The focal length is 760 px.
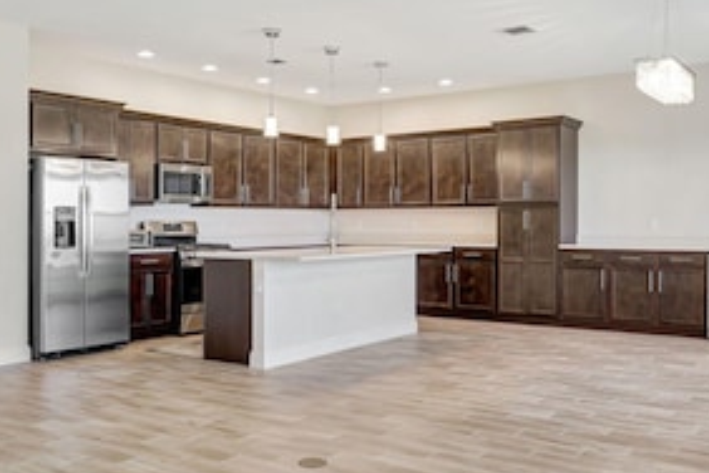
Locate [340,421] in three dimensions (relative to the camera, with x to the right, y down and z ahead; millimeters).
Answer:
(-84, 1123, 4620)

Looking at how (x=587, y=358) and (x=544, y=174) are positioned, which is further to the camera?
(x=544, y=174)

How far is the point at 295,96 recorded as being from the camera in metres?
10.3

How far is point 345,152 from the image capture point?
10863 millimetres

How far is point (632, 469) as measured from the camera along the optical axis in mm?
3741

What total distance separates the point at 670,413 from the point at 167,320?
17.0ft

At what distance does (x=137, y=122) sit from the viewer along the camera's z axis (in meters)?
8.07

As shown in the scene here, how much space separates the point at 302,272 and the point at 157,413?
7.16 feet

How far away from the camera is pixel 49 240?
6.71 m

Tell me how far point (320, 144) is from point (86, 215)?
169 inches

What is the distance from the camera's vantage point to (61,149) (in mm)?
7065

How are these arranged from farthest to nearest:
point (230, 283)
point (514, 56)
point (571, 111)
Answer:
point (571, 111), point (514, 56), point (230, 283)

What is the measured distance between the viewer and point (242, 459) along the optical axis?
3907 mm

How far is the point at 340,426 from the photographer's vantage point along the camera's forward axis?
4.51 metres

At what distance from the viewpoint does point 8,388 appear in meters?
5.53

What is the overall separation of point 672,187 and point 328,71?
4.09 metres

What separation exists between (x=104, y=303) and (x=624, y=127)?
238 inches

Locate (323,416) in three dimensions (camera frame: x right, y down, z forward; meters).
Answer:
(-0.20, 1.12, 4.74)

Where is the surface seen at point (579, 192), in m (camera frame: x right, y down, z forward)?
(2.73, -0.54, 9.13)

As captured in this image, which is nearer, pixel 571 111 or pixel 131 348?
pixel 131 348

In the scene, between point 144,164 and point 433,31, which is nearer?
point 433,31

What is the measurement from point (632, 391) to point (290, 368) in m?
2.67

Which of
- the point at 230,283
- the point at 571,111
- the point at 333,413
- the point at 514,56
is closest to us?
the point at 333,413
